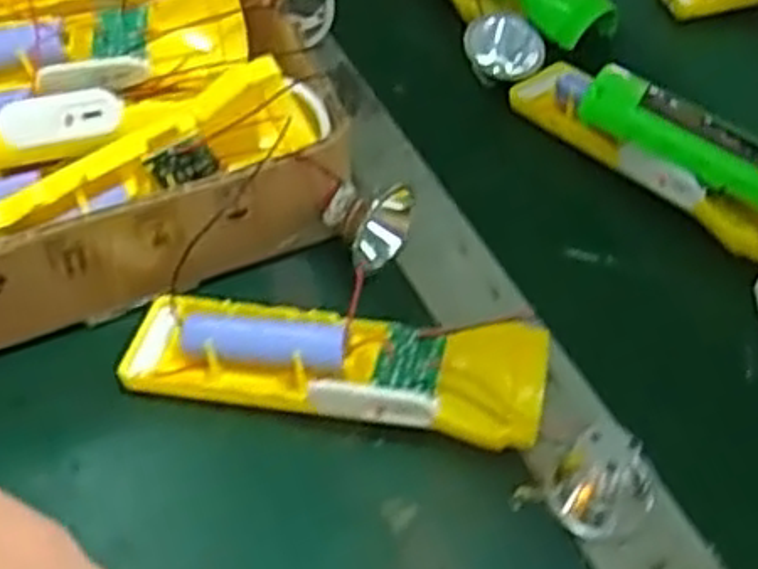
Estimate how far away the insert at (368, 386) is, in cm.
39.3
